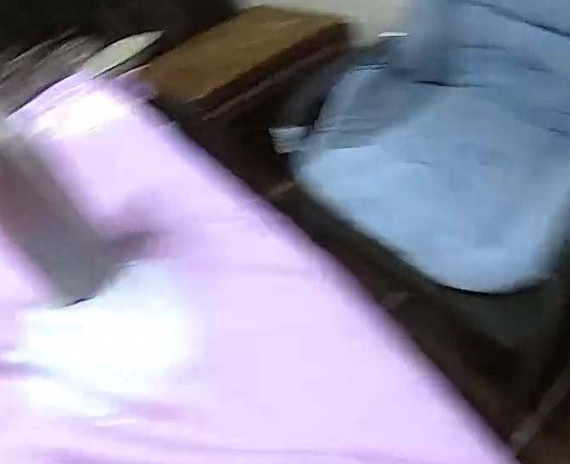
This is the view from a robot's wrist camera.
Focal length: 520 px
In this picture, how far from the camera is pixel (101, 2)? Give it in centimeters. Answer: Close to 232.7cm.
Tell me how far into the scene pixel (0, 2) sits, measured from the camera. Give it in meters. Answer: 2.078m from the camera.
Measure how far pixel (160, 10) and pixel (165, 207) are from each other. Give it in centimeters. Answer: Estimated: 164.4cm.
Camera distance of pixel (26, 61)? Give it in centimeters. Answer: I'd estimate 300.5cm.
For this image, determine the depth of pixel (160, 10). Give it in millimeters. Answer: Somewhere near 1796mm.
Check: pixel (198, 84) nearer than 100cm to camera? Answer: no
